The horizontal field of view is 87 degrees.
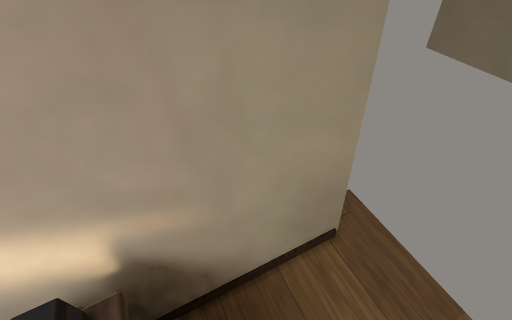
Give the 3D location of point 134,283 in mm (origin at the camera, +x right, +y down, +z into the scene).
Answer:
(-534, 543, 1193)

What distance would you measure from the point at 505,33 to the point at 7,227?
397.8 centimetres

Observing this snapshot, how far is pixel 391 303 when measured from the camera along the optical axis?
1.505 metres

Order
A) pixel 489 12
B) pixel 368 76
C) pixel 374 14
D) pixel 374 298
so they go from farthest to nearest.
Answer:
pixel 489 12, pixel 374 298, pixel 368 76, pixel 374 14

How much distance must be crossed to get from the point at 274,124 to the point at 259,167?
19.7cm

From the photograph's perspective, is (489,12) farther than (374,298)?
Yes

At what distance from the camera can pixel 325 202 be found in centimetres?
148.9

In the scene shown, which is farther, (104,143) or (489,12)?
(489,12)

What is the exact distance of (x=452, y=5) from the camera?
9.935ft

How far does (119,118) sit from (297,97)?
0.549 meters

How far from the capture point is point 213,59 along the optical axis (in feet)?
2.328

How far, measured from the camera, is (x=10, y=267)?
850mm

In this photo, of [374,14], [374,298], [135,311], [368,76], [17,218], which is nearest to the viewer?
[17,218]

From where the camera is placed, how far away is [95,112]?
0.666m

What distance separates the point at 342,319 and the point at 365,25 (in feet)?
4.715

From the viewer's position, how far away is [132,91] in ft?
2.205

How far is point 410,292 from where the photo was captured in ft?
5.033

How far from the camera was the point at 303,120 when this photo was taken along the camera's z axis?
1003mm

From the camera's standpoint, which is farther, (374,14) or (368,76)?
(368,76)

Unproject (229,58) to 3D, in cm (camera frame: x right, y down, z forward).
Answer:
(-7.1, -27.2, 72.7)

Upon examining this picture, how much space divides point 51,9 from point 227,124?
489 mm

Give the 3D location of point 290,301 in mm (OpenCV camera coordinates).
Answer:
(199, 815, 1563)

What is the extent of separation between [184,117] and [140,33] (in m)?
0.244
